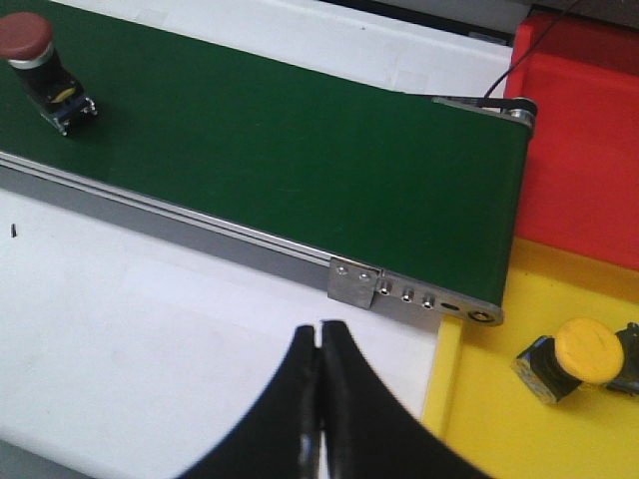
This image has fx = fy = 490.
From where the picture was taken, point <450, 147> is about 365mm away.
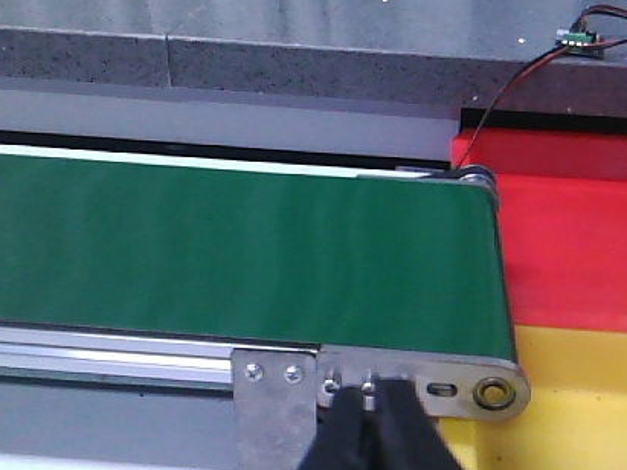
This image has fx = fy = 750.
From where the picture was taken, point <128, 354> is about 301mm away.
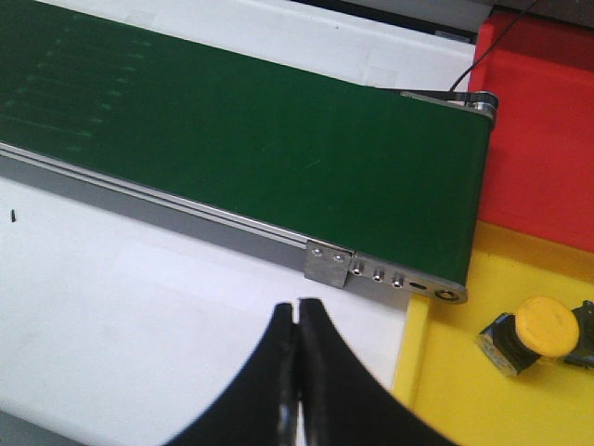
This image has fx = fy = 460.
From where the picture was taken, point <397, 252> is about 319mm away.
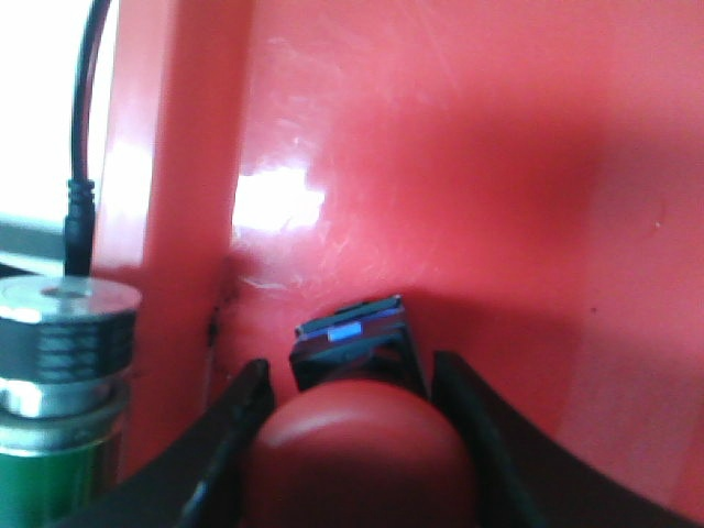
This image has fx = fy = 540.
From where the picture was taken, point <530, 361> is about 159mm away.
